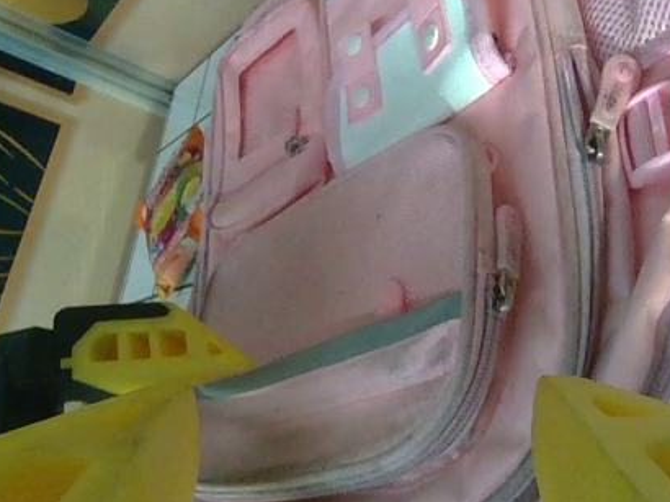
Measured from the camera, the bag @ (495,161) is 260 millimeters away.
The bag @ (495,161) lies to the gripper's right.
Horizontally, the zip slider @ (621,74) is offset from the gripper to the right.
Counting only the direction the gripper points, the zip slider @ (621,74) is ahead of the jaw tips by 161 millimeters.
